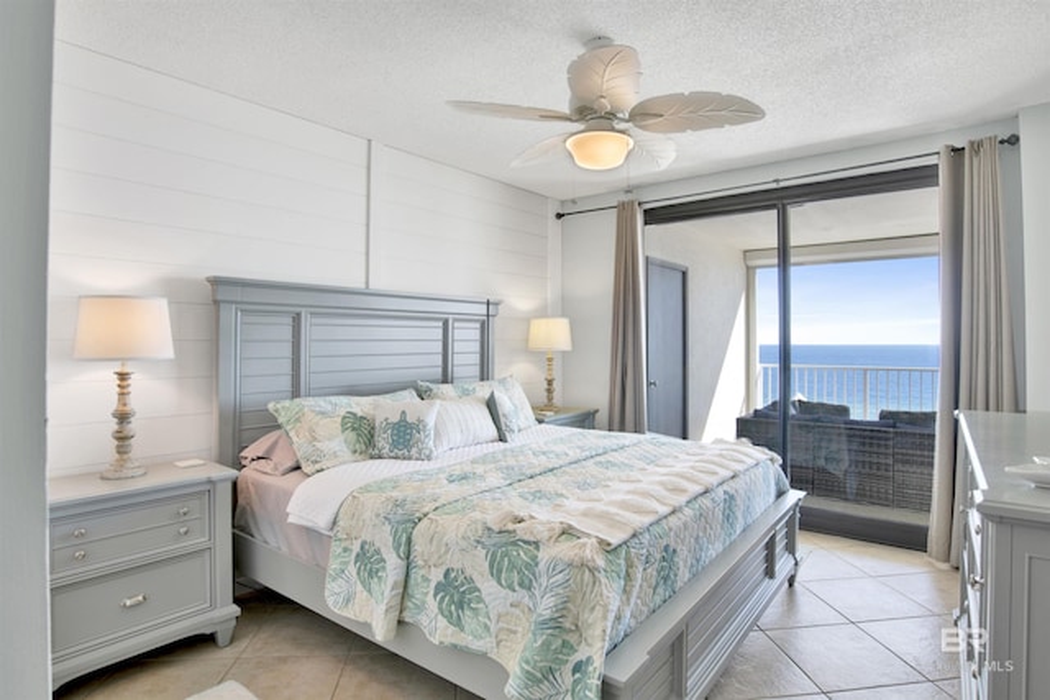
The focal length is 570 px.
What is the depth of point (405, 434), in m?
2.893
